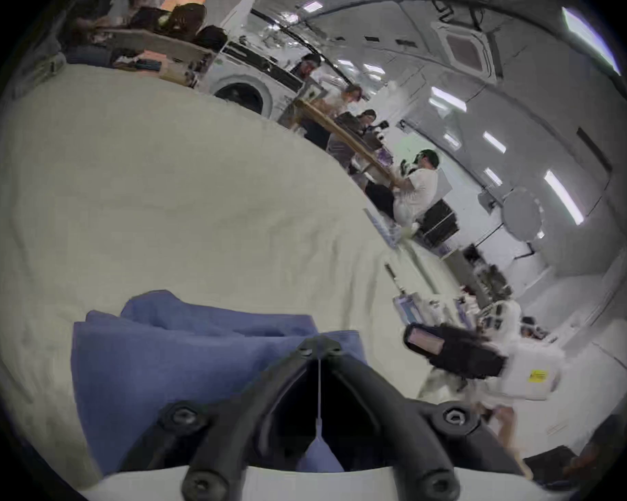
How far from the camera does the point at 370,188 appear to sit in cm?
171.4

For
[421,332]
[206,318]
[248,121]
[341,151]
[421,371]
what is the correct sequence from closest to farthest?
1. [206,318]
2. [421,332]
3. [421,371]
4. [248,121]
5. [341,151]

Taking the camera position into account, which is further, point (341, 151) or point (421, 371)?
point (341, 151)

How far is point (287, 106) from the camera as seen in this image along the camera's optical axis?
1.061 m

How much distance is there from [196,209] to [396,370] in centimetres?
38.3

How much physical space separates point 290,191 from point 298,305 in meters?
0.266

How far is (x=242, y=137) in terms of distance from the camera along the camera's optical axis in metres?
0.431

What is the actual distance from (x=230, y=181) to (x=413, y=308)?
1.707 feet

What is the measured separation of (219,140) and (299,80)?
1034 millimetres

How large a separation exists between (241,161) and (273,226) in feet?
0.567

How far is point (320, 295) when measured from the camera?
0.268 m

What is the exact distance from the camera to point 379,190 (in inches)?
67.37

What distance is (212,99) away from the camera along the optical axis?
495 mm

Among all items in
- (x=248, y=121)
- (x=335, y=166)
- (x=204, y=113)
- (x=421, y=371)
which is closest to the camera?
(x=421, y=371)

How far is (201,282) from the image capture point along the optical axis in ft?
0.543

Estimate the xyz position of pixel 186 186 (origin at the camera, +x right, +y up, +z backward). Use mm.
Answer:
(-172, 87, -219)

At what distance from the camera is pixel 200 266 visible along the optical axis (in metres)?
0.175

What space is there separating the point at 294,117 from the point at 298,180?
100.8cm

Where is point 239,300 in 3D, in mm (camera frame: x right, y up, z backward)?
(-74, -50, -183)

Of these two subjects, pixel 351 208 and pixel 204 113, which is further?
pixel 351 208

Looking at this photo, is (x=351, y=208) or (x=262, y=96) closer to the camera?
(x=351, y=208)

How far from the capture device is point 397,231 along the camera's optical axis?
2.362ft

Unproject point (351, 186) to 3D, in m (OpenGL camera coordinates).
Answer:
(0.175, 0.299, -0.860)
